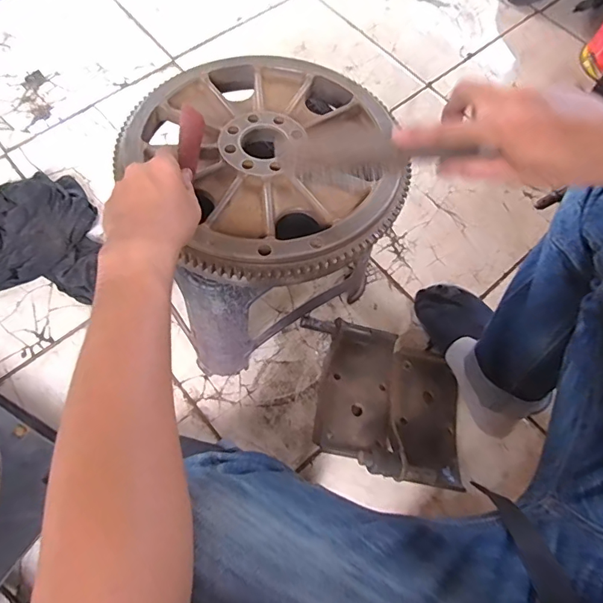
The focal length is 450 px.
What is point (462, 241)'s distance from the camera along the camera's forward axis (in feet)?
2.845

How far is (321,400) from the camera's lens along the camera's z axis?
28.20 inches

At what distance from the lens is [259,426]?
2.321ft

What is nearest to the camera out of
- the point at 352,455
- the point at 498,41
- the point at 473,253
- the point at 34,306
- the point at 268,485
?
the point at 268,485

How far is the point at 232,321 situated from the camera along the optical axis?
0.542 m

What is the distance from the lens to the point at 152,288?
0.899 feet

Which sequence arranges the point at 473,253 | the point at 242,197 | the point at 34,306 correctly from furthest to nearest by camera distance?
the point at 473,253
the point at 34,306
the point at 242,197

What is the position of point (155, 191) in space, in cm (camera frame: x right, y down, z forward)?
(-11.1, -8.3, 32.8)

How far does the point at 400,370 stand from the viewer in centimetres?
74.3

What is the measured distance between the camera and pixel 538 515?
0.417 metres

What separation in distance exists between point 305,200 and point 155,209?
186 millimetres

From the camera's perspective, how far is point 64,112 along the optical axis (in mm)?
885

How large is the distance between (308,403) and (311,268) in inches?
14.09

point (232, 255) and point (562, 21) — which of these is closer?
point (232, 255)

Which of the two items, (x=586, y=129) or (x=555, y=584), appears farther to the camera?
(x=555, y=584)

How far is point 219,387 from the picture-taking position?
72.5 centimetres

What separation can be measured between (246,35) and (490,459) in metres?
0.991

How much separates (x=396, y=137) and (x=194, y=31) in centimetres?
85.3

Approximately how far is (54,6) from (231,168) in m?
0.901

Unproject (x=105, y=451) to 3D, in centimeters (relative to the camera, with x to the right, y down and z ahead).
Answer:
(-9.3, 7.0, 21.0)

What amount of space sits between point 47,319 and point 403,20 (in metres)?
1.035

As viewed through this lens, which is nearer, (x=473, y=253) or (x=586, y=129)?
(x=586, y=129)

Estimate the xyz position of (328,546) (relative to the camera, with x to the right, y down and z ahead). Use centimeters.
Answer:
(1.4, 13.2, 25.2)
